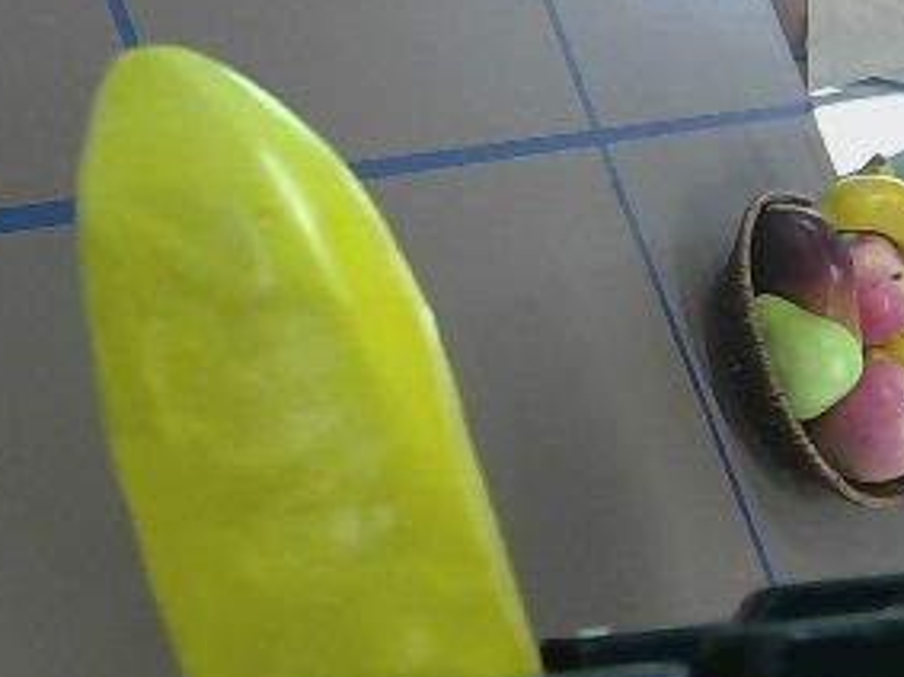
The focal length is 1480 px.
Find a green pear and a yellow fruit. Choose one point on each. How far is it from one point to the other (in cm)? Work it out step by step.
Green pear: pixel (816, 359), depth ≈ 95.9 cm
Yellow fruit: pixel (292, 455), depth ≈ 15.1 cm
Offset across the image ≈ 33.0 cm
Depth offset = 95.9 − 15.1 = 80.8 cm
Distance = √(offset across the image² + depth offset²) = √(33.0² + 80.8²) = 87.3 cm
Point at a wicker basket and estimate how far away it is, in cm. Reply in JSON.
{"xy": [739, 352], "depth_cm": 98.6}
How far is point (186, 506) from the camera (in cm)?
15.4
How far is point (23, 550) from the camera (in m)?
0.531
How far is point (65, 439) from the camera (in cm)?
56.0
